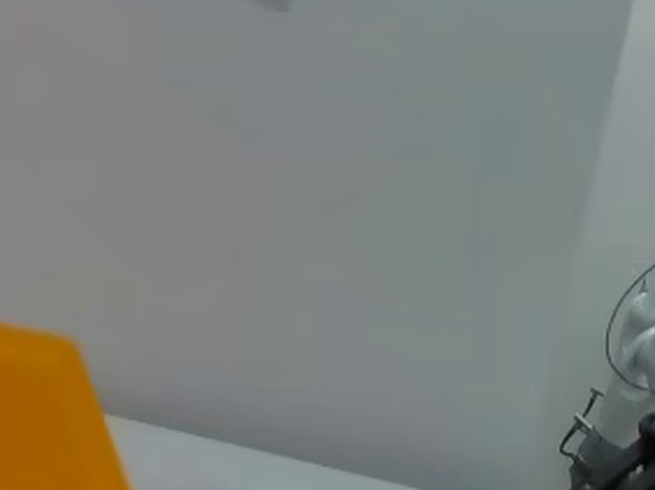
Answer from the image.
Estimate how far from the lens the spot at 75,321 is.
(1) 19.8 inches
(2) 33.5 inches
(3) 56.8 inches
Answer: 2
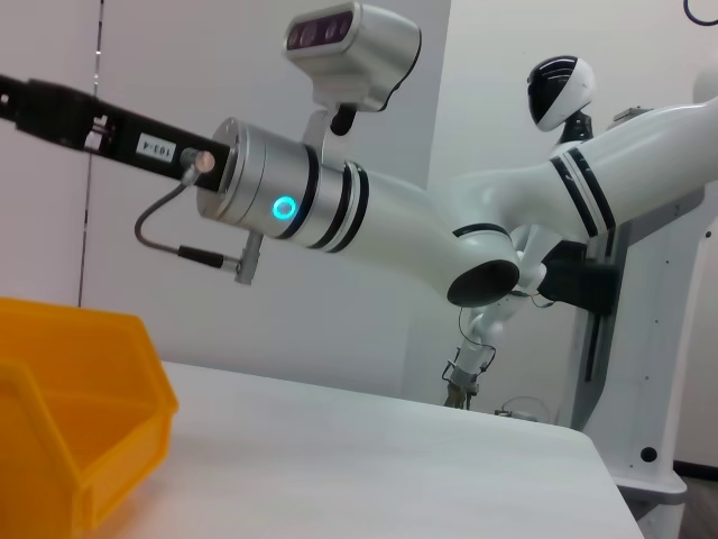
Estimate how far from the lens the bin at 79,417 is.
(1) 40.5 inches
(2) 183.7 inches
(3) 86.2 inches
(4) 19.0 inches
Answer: 4
